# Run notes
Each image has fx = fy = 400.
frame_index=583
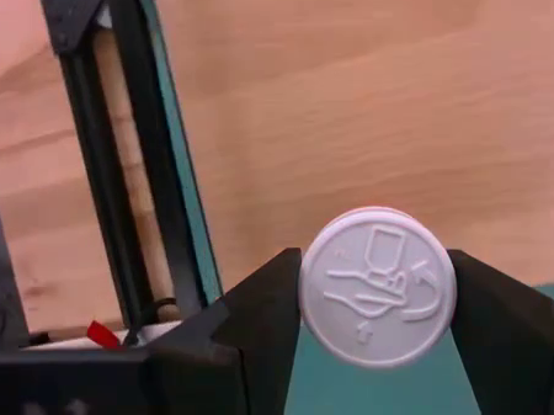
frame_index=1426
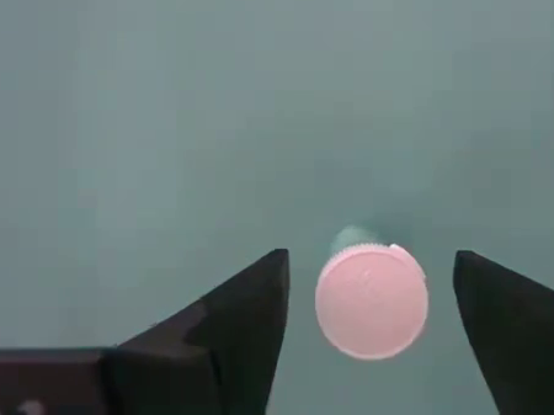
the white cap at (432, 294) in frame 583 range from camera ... 4 in.
